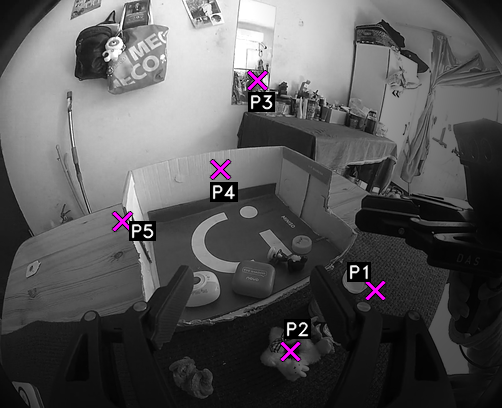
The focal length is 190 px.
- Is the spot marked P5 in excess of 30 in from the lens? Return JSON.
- {"estimate": false}
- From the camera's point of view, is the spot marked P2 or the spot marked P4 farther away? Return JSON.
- {"estimate": "spot marked P4"}
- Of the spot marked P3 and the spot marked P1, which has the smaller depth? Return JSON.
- {"estimate": "spot marked P1"}
